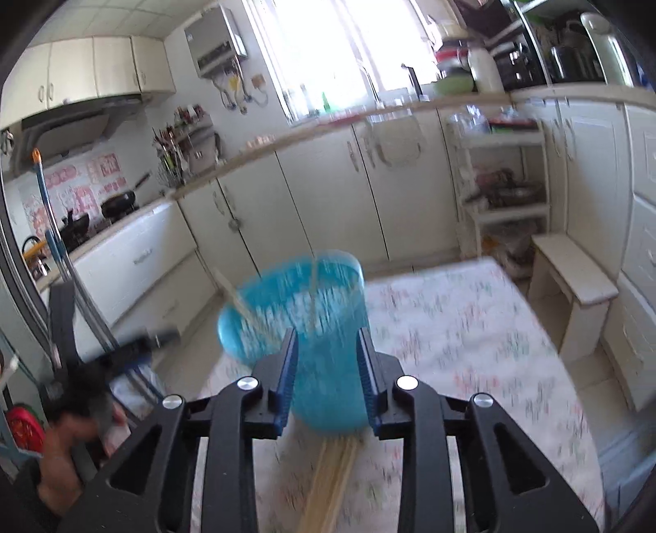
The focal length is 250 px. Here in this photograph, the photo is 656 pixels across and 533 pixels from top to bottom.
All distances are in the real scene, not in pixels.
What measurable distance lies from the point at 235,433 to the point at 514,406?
0.264m

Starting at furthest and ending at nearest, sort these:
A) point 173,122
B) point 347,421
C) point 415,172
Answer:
1. point 173,122
2. point 415,172
3. point 347,421

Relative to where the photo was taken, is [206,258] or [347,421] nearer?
[347,421]

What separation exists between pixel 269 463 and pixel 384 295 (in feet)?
1.015

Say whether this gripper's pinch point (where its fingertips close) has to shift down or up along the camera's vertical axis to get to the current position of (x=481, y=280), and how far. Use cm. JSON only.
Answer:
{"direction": "up", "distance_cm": 2.8}

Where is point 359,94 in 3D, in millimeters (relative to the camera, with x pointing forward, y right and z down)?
(1272, 195, -1126)

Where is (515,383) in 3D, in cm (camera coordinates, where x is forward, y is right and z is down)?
(19.8, 20.4, 11.8)

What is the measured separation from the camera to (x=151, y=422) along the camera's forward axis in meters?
0.053

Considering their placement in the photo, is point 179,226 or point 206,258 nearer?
point 179,226

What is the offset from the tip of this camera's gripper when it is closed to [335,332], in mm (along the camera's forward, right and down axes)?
(39, 4, 2)

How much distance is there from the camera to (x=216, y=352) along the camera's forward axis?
112.5 centimetres

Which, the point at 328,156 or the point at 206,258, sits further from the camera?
the point at 206,258

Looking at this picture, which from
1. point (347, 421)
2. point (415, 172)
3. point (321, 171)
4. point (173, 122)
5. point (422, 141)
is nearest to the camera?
point (347, 421)

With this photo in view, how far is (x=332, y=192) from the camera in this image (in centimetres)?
108.9

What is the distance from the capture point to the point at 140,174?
4.813 feet

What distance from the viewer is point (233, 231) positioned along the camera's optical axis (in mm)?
1294

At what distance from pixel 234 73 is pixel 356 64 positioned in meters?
0.815

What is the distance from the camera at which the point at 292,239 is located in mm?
1263

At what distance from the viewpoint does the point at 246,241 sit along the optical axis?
4.334 ft

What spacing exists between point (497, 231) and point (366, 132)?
0.670 meters

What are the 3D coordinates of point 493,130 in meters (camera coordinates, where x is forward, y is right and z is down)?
(0.593, 0.542, -0.475)

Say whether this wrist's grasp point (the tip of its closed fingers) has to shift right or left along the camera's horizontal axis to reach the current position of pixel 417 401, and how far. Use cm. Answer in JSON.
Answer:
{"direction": "right", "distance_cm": 2.6}

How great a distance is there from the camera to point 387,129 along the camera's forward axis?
2.548ft

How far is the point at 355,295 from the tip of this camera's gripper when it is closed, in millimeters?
57

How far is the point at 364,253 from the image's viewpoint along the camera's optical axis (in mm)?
1226

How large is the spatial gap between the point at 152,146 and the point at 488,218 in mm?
2278

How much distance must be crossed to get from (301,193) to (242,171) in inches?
12.66
